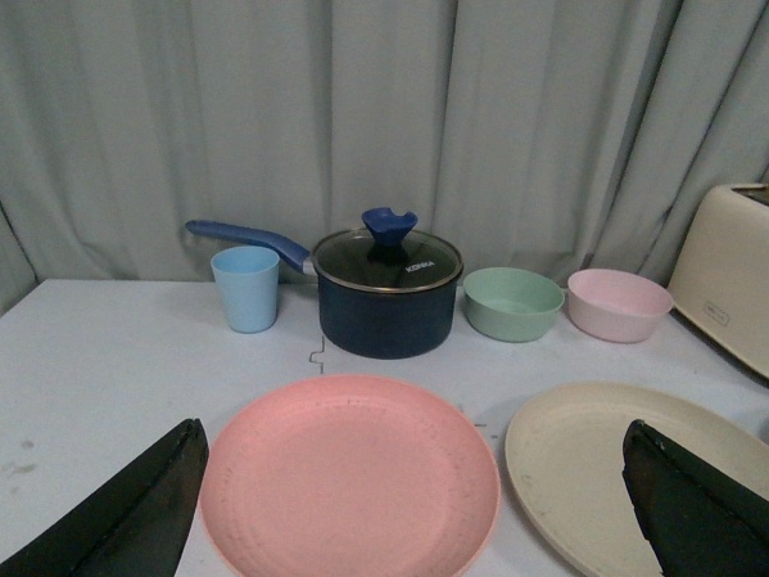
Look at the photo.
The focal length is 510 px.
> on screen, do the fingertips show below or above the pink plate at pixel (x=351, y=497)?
above
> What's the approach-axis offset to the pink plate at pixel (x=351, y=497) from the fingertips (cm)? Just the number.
20.1
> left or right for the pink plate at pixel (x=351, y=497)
left
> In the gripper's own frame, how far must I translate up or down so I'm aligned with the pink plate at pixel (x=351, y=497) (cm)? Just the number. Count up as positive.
-25.8
